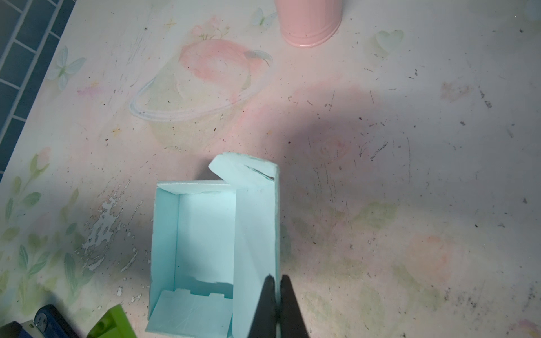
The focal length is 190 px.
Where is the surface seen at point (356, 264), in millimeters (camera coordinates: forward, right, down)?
(217, 93, 93)

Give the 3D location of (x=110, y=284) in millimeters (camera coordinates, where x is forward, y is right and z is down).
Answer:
(295, -257, 156)

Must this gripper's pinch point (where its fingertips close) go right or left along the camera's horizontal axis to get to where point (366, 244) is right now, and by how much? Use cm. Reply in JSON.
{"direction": "right", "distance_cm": 10.5}

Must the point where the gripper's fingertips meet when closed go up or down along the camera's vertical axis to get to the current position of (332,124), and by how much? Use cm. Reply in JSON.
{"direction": "up", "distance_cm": 11.6}

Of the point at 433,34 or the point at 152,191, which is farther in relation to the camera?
the point at 152,191

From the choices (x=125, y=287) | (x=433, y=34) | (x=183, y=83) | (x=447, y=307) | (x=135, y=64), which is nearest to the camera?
(x=447, y=307)

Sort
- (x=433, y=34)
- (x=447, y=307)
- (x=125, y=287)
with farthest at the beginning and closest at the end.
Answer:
(x=125, y=287) → (x=433, y=34) → (x=447, y=307)

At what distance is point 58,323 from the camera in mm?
296

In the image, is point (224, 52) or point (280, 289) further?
point (224, 52)

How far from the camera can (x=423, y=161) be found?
0.221 m

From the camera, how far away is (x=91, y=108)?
0.388 meters

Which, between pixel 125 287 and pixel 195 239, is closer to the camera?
pixel 195 239

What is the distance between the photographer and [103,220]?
322 mm

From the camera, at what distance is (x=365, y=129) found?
0.244m

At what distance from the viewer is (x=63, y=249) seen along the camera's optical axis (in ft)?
1.092

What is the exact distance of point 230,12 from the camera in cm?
34.3

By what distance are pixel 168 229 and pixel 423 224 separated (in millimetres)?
306

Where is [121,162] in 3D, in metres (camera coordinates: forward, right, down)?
(0.338, -0.272, -0.023)

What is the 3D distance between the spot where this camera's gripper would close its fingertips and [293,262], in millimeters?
150

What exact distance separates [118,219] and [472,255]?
477 millimetres

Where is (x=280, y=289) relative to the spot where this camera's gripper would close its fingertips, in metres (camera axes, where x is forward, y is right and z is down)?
(-0.011, 0.003, -0.005)

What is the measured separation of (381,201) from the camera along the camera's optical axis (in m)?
0.224

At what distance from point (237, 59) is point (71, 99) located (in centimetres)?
38.6

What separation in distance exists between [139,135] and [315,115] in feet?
1.013

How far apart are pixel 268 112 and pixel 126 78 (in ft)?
1.035

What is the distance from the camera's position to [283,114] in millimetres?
277

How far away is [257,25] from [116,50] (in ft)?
1.041
